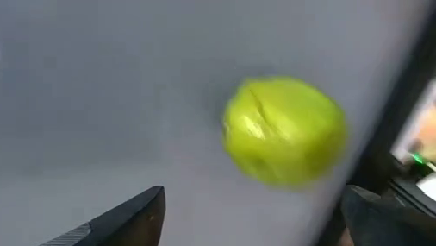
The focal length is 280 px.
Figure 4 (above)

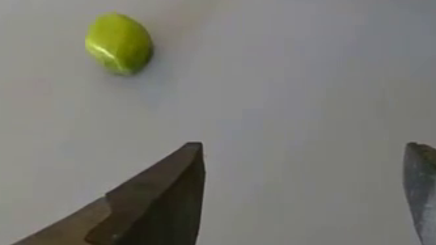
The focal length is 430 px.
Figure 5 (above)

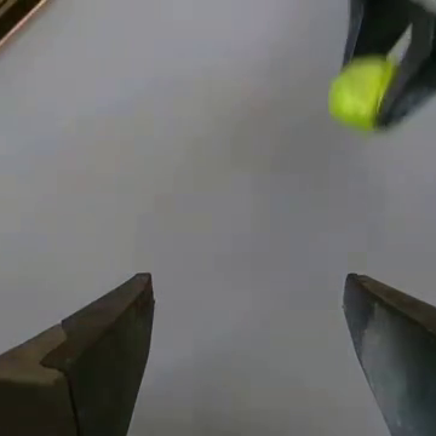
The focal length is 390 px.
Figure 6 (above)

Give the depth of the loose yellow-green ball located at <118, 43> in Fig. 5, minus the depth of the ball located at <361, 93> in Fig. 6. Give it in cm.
9.8

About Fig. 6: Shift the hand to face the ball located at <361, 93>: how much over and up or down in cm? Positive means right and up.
[7.7, 4.8]

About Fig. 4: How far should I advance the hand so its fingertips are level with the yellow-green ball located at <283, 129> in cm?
1.5

